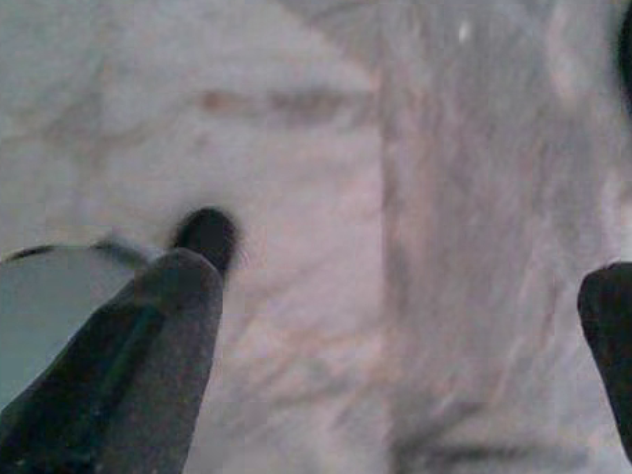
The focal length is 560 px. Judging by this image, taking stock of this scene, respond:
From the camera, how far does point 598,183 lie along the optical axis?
70.3 cm

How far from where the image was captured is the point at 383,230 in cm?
67.2

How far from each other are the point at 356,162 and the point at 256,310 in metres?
0.21

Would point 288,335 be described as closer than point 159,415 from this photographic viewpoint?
No

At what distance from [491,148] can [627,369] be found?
0.64 meters

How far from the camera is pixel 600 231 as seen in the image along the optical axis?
70.3 centimetres

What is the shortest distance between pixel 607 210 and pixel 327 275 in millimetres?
379

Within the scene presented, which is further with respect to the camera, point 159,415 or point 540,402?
point 540,402

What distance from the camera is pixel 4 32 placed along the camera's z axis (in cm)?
63.1

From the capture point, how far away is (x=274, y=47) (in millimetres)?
657

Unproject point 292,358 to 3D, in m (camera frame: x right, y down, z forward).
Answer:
(-0.027, 0.144, 0.664)

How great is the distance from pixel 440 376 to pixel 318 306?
0.577ft

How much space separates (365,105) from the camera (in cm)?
66.9

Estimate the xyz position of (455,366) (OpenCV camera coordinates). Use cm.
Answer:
(17.4, 16.2, 68.1)

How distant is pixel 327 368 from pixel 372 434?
3.95 inches

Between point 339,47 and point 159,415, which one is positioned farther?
point 339,47

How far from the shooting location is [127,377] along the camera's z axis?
66 mm

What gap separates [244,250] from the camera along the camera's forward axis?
2.157 feet

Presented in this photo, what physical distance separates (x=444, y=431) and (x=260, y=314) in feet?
0.89

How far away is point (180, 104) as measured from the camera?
648 millimetres

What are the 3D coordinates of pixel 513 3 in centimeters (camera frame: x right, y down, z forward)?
(24.9, -29.5, 68.7)
